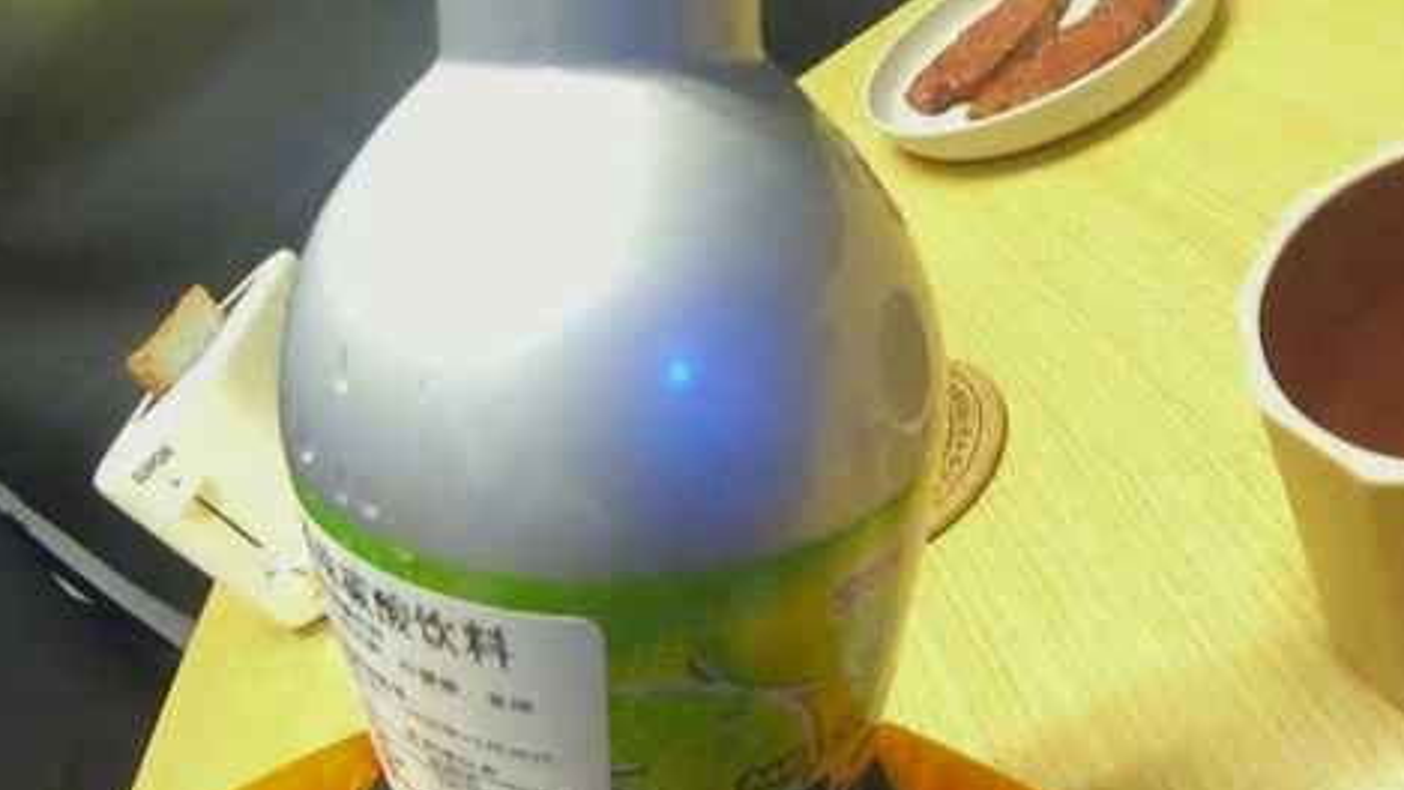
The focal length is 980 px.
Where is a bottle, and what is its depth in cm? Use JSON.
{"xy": [603, 342], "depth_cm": 7.0}
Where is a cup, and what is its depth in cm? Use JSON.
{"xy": [1402, 378], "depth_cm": 16.7}
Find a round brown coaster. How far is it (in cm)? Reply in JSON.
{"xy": [977, 417], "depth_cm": 32.5}
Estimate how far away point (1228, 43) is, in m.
0.386
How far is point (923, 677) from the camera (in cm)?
26.1
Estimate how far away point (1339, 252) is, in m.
0.152
